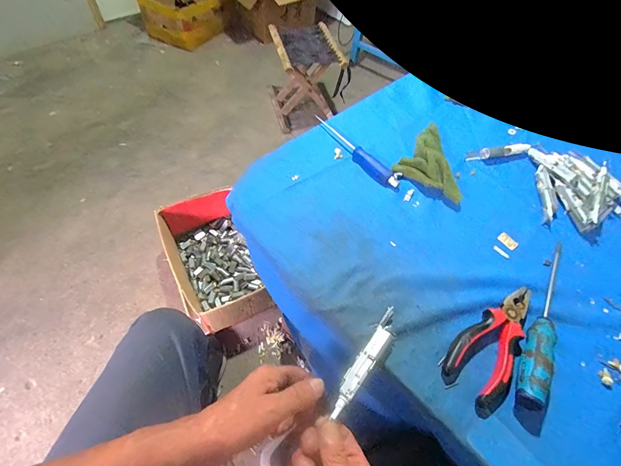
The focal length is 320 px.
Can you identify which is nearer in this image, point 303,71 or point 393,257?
point 393,257

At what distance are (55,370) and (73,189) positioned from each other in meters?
0.694

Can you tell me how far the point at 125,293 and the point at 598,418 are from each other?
1.107 meters

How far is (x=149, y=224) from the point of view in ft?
3.758

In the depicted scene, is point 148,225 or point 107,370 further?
point 148,225

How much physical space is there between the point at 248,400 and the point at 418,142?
442 millimetres

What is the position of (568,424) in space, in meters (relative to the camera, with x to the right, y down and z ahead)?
(0.267, 0.198, 0.336)

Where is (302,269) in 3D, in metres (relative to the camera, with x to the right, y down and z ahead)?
(-0.010, 0.047, 0.413)

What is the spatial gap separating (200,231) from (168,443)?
2.935 feet

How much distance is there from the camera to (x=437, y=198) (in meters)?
0.488

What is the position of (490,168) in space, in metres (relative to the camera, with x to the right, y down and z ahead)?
(0.298, -0.107, 0.537)

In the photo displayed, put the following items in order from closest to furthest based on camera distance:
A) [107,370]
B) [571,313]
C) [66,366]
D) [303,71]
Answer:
[571,313] < [107,370] < [66,366] < [303,71]

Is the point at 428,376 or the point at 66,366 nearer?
the point at 428,376

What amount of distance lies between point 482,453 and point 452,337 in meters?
0.111

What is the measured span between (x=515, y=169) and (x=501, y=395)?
36.3 centimetres

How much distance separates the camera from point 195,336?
0.533 meters

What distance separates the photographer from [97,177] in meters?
1.281

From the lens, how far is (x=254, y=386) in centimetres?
30.4

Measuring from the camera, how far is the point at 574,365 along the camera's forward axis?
370 millimetres

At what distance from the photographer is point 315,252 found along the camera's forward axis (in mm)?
427

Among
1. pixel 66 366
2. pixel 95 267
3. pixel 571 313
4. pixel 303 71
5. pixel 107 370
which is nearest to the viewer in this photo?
pixel 571 313

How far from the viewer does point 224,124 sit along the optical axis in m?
1.572

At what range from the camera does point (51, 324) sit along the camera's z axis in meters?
0.928
